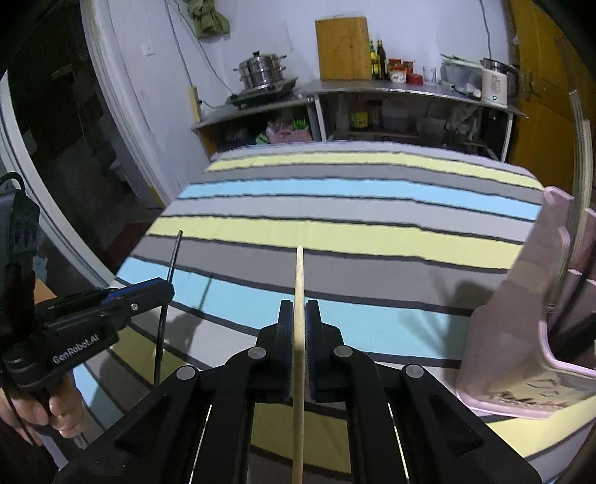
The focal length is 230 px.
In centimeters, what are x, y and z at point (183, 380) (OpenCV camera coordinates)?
(-3.7, 4.3, 6.0)

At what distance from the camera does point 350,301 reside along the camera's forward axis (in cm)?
20.5

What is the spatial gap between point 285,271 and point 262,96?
1.078 meters

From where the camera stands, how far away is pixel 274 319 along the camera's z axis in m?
0.210

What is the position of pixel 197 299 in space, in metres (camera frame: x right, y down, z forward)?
(-0.114, 0.057, 0.244)

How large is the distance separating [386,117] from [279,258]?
4.226ft

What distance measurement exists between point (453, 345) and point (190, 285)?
29.0cm

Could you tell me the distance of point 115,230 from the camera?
1.903 metres

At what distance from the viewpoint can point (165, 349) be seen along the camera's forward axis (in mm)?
205

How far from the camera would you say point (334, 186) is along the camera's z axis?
13.10 inches

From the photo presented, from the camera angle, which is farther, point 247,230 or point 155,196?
point 155,196

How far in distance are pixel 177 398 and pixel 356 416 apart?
0.053 m

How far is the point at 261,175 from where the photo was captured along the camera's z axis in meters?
0.405

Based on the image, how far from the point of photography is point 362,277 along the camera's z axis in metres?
0.219

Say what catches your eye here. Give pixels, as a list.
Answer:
- pale wooden chopstick (299, 276)
- pink utensil holder (522, 320)

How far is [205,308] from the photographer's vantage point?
233 millimetres

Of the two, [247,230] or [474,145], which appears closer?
[247,230]

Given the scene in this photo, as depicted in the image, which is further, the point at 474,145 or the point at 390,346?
the point at 474,145
